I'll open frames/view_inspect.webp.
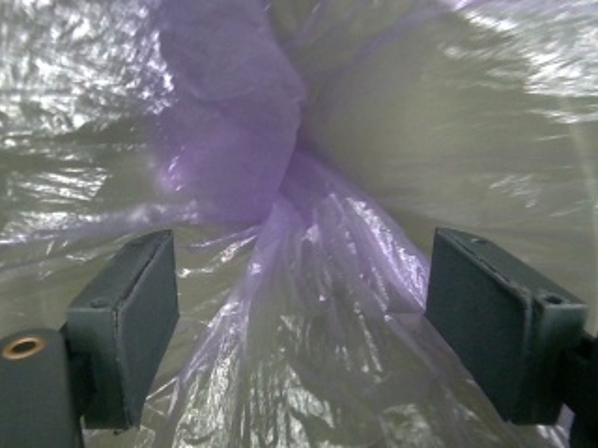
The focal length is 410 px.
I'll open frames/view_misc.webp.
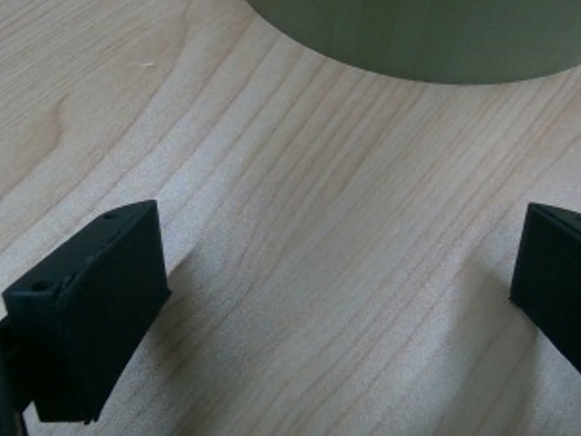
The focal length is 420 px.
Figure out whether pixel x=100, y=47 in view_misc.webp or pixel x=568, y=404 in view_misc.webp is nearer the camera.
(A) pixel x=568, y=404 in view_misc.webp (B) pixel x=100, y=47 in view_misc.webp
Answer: A
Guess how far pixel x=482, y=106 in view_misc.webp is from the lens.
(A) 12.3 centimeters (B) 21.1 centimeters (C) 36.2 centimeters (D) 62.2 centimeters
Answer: A
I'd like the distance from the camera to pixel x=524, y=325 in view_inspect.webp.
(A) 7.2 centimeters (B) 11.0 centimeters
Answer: A
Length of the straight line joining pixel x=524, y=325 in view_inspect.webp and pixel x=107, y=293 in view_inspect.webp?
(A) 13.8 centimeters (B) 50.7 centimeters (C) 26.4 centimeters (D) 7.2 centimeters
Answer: D
